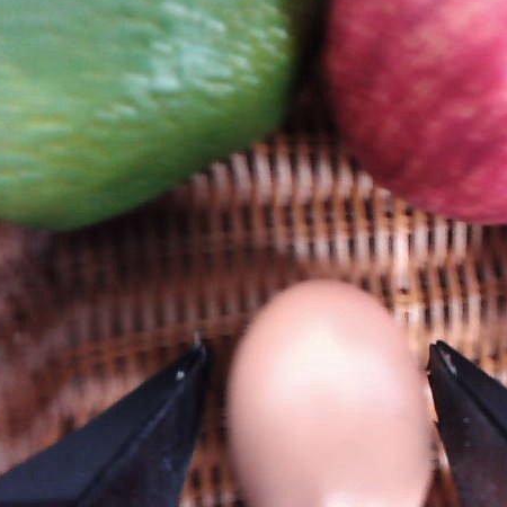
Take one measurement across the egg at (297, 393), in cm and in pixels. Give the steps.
True size ≈ 4.1 cm
Opposite edges: (228, 393), (423, 393)
Size in pixels = 423 - 228 = 195 px
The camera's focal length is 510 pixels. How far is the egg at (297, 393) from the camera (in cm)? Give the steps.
Depth = focal length × true size / size in pixels = 510 × 4.1 / 195 = 10.7 cm
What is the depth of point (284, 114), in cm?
10.6
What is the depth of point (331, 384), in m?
0.100
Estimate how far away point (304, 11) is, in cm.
9.3
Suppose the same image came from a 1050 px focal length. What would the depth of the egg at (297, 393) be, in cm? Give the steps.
Depth = focal length × true size / size in pixels = 1050 × 4.1 / 195 = 22.1 cm
